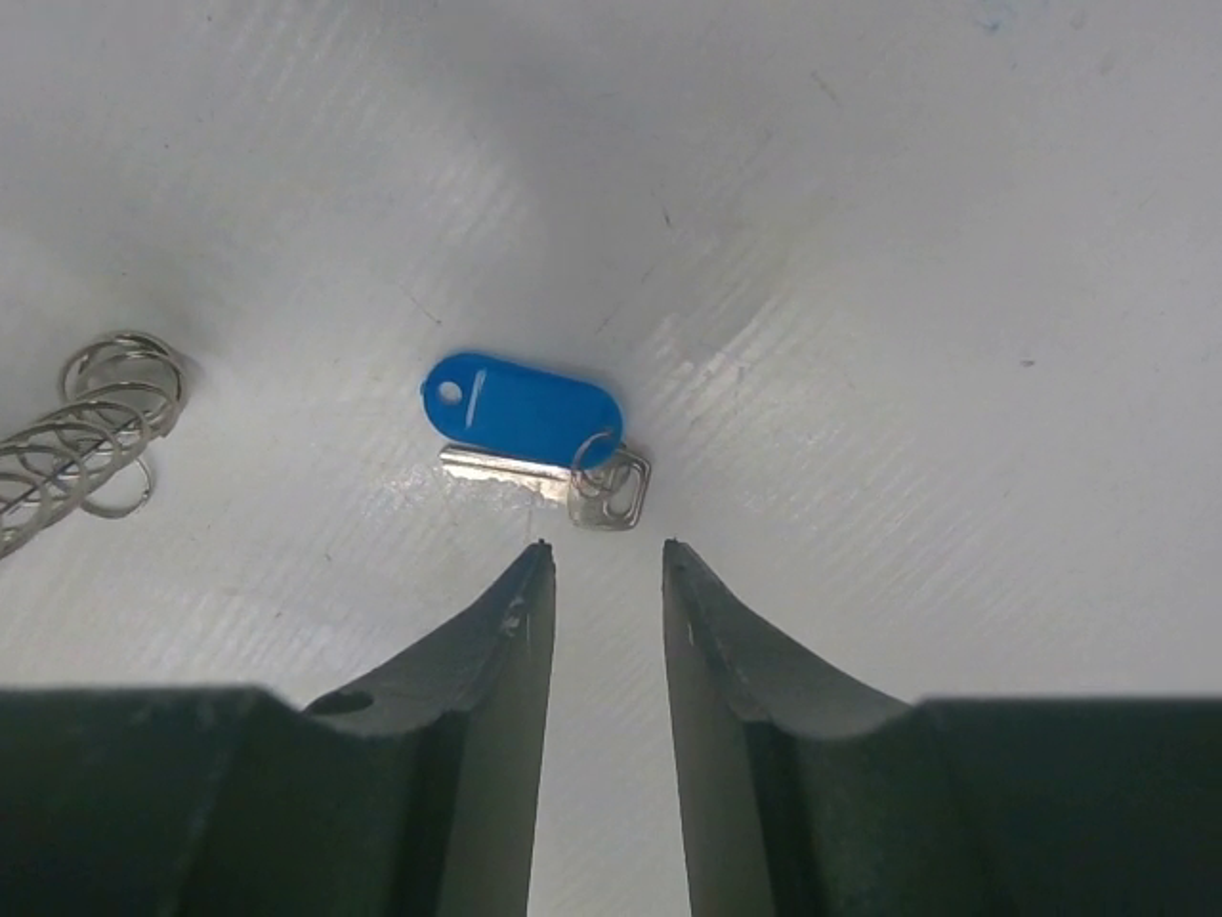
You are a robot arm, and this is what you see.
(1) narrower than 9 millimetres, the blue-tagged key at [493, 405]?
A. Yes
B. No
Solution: B. No
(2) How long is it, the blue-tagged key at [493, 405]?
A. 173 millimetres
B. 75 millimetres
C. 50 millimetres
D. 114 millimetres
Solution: C. 50 millimetres
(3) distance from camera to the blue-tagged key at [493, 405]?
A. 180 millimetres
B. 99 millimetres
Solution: A. 180 millimetres
